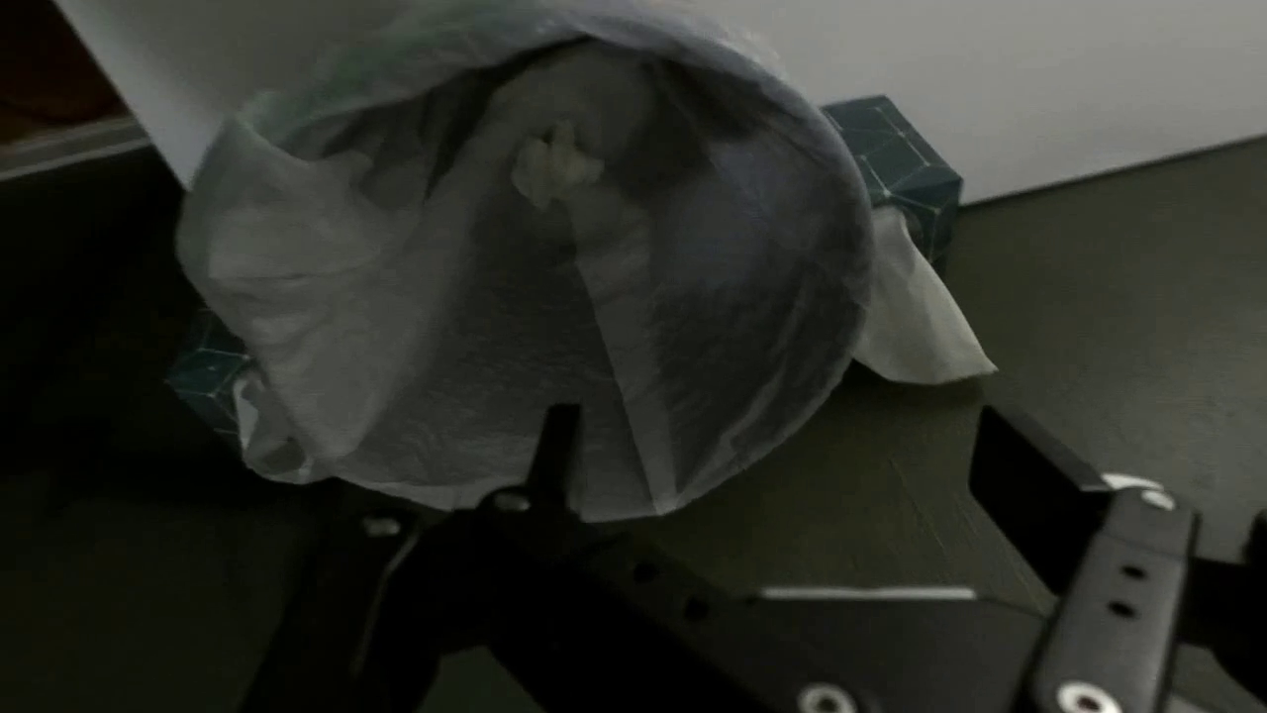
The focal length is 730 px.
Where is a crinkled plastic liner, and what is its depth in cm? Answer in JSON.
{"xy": [438, 308], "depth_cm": 43.2}
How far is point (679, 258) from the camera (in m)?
0.499
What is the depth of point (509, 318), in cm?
50.7
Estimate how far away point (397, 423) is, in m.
0.397
